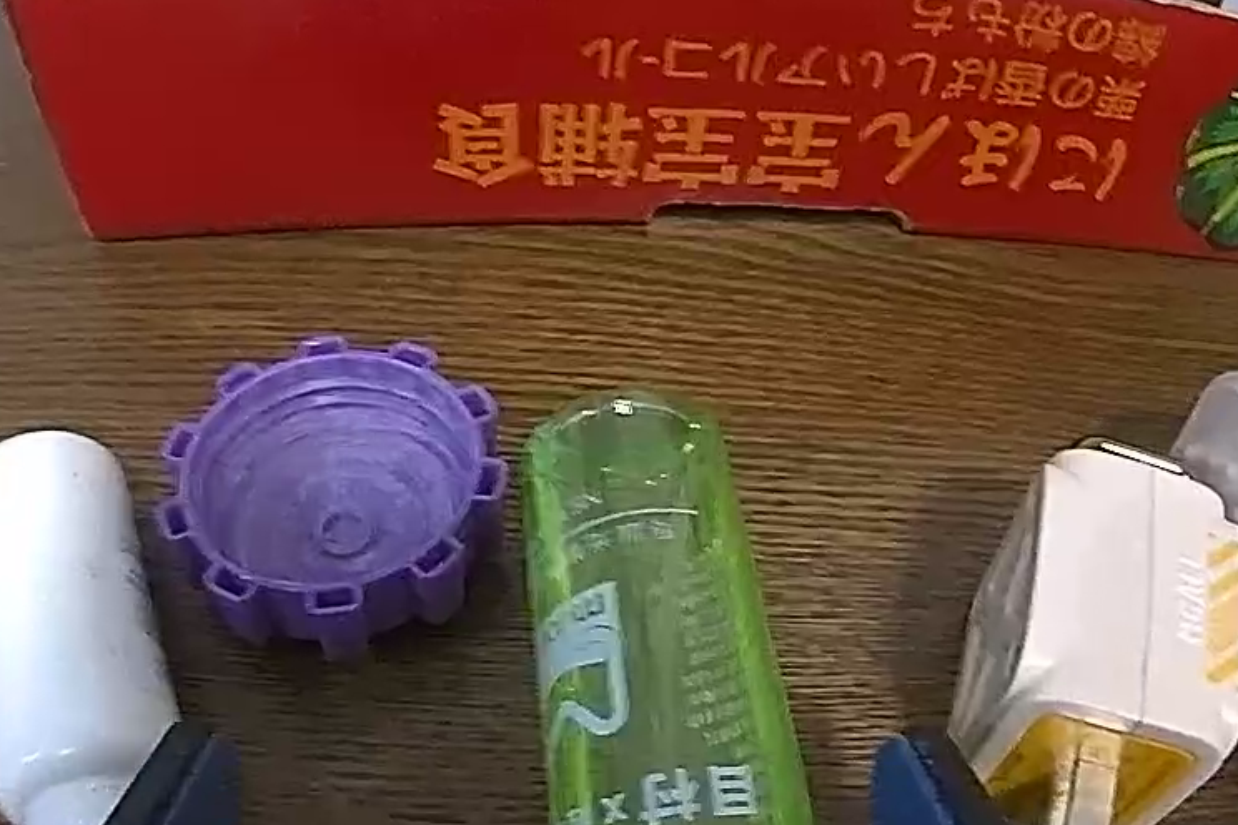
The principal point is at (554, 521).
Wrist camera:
[request] Where would the white bottle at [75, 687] be in the camera's coordinate system (x right, y down, z forward)? Give x, y, z in centimeters.
[reply] -6.3, 3.0, 12.2
[request] how far is the purple lid from the camera along each axis (x right, y down, z forward)? give three numbers in centimeters.
[reply] -3.4, 0.6, 15.4
